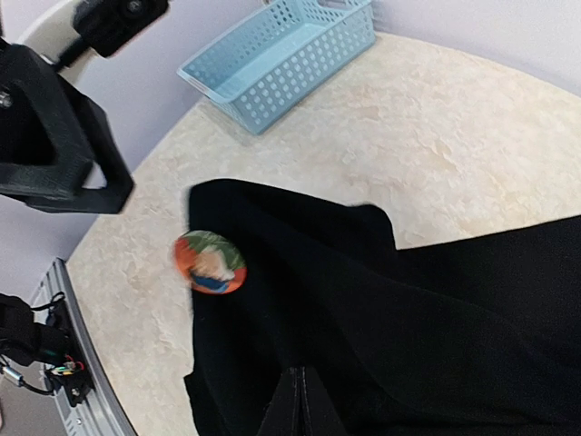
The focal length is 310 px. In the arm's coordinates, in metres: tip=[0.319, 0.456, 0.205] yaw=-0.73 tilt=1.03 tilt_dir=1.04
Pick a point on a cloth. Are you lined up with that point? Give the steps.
Cloth: at (452, 338)
Spot straight below the gripper: (362, 384)
Offset right in the picture: about 0.082 m
Offset up in the picture: about 0.027 m
Picture right, in the arm's axes = (cos(yaw), sin(yaw)) = (cos(-0.73), sin(-0.73)) = (0.745, -0.667)
Picture up, in the arm's axes = (-sin(yaw), cos(yaw)) = (0.667, 0.745)
Move = offset right * picture right + offset up * picture up = 0.082 * (0.745, -0.667) + 0.027 * (0.667, 0.745) = (0.079, -0.035) m
Goal = tip + move = (0.319, 0.456) + (0.079, -0.035) = (0.398, 0.421) m
Distance to move = sqrt(0.079^2 + (-0.035)^2) = 0.086 m
Lined up (within 0.02 m)? 0.086 >= 0.02, so no
